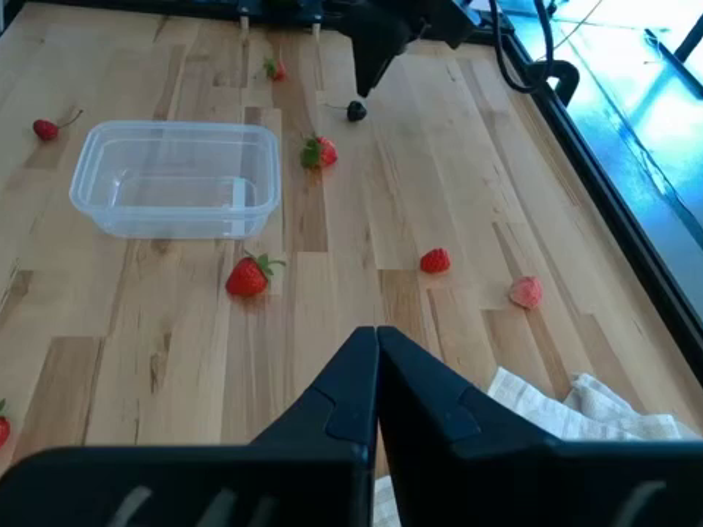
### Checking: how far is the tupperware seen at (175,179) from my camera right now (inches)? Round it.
19 inches

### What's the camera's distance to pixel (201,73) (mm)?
597 millimetres

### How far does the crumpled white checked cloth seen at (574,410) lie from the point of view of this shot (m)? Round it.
0.39 metres

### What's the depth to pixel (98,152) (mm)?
424 millimetres

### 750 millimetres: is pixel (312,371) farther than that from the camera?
no

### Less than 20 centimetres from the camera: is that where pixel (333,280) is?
no

